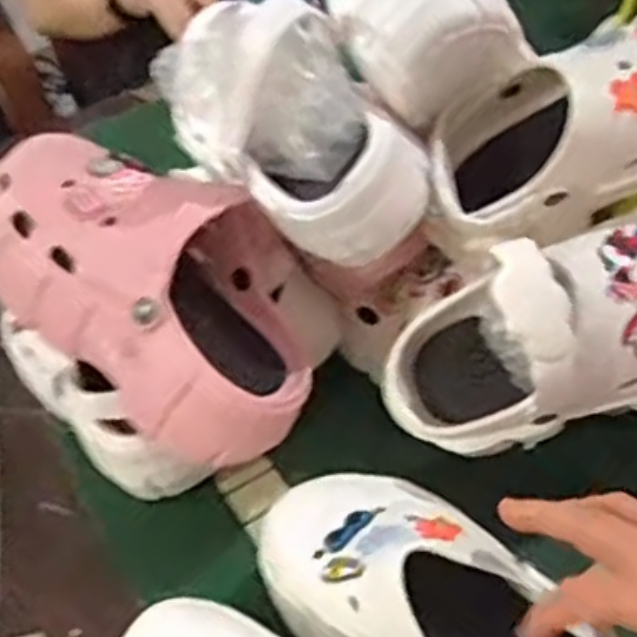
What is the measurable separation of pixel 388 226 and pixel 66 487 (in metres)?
0.323

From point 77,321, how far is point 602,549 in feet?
1.113

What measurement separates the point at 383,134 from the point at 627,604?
0.947 feet

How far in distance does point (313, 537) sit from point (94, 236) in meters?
0.222

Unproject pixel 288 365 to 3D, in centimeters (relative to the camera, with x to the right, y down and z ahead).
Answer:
(-1.7, 3.0, 61.5)

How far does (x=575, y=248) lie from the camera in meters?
0.527

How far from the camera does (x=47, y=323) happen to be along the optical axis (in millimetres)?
606

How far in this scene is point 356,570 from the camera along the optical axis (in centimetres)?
50.6

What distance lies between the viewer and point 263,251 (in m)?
0.650

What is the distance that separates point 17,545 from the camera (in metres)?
0.689

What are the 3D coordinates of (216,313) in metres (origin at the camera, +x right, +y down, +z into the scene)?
(-0.063, -0.004, 0.623)

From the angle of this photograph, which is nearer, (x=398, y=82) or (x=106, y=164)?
(x=398, y=82)

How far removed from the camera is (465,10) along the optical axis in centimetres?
52.8

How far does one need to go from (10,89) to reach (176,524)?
0.839m

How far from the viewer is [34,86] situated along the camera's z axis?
4.337ft

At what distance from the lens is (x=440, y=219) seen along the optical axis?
584 mm

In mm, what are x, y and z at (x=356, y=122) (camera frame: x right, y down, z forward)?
(23, -112, 542)

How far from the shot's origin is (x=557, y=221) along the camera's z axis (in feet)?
1.832

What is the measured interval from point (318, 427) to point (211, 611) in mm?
194
